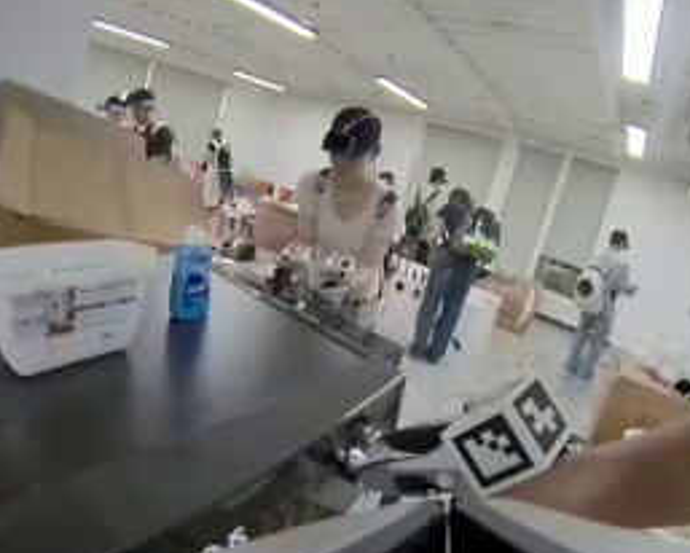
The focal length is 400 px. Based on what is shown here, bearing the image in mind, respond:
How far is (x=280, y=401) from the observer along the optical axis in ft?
1.257

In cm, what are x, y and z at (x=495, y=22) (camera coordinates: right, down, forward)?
(113.9, -212.2, 289.9)

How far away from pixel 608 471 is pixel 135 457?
375 mm

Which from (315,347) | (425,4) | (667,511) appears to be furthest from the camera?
(425,4)

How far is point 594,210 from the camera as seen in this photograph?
3910 millimetres

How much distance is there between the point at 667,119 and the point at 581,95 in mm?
901

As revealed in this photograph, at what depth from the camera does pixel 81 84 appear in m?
4.954

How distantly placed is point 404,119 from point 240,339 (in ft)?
15.959

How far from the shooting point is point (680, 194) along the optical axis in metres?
3.430

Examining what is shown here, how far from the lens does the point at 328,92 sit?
4.792 metres

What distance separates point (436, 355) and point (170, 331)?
9.879ft

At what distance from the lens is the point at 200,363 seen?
42.0cm

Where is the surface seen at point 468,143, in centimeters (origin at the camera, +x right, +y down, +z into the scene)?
(139.8, -158.7, 449.5)

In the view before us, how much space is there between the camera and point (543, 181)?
4166 millimetres

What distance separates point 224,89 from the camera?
17.573ft

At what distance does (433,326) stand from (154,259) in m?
2.964

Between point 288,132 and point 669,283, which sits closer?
point 669,283

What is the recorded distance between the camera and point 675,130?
3.119m

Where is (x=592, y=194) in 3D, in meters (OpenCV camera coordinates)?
(2.694, -0.968, 3.924)

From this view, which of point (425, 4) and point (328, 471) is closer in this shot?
point (328, 471)

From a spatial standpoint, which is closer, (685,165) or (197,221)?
(197,221)

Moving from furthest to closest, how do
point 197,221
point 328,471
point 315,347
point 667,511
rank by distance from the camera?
point 197,221 → point 315,347 → point 328,471 → point 667,511

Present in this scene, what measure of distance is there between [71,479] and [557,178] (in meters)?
4.794
